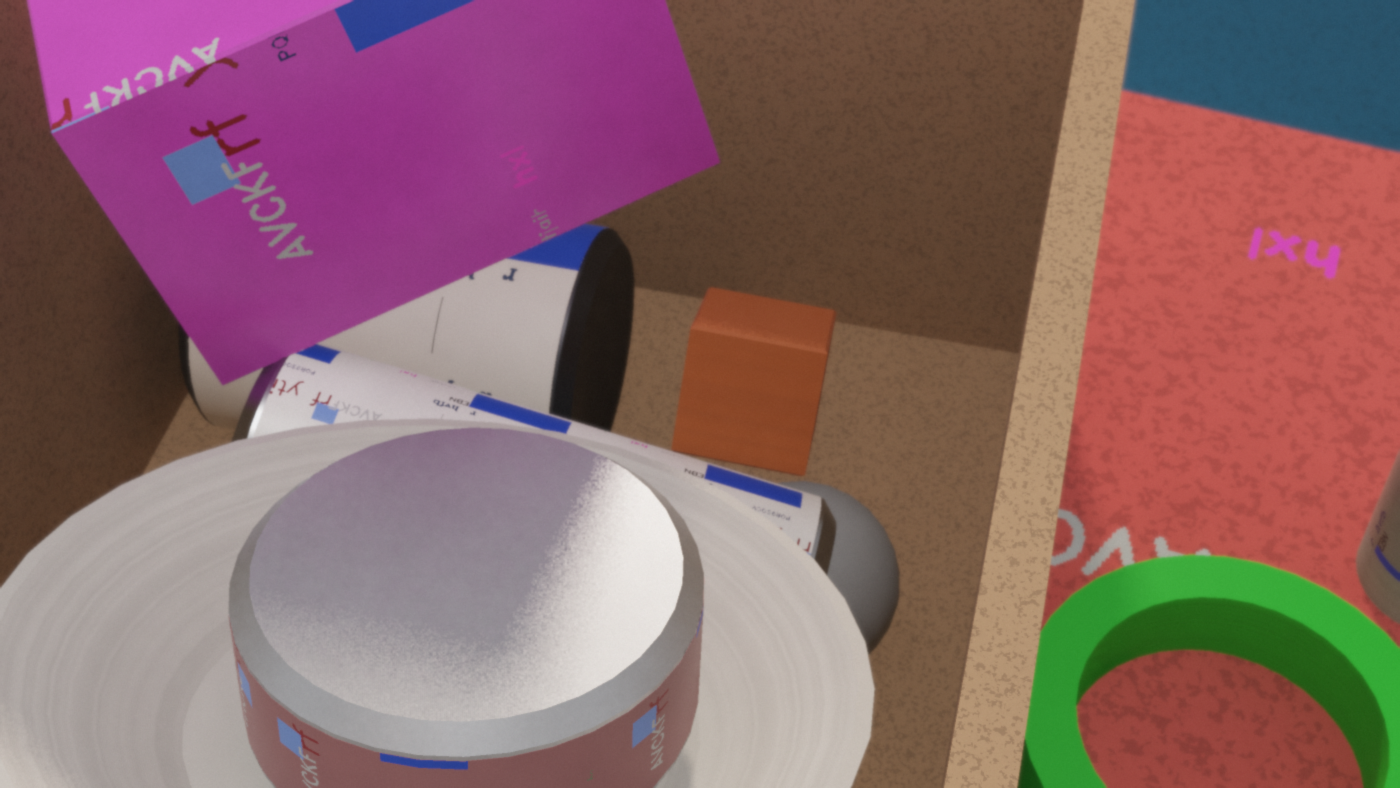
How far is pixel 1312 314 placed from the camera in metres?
0.61

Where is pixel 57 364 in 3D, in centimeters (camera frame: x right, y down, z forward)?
(-16.4, -0.8, 49.8)

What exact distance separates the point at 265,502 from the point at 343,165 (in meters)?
0.07

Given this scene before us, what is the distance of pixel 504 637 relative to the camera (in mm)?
335

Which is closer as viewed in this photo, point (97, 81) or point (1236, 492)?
point (97, 81)

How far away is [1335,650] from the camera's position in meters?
0.50

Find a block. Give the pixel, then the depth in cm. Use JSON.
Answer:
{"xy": [753, 381], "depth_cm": 44.4}

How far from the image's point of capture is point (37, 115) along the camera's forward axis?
0.47 metres

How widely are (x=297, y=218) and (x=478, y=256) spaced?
0.141 feet

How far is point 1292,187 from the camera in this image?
0.65 m

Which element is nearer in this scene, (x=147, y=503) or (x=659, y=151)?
(x=147, y=503)

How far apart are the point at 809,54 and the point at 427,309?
12.4 cm

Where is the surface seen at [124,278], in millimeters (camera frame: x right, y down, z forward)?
(-155, -31, 527)

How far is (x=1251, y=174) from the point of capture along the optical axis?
2.137 feet

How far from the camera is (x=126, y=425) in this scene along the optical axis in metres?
0.54

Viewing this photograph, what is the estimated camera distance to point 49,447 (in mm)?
502

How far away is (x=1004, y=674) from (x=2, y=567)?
0.927 feet
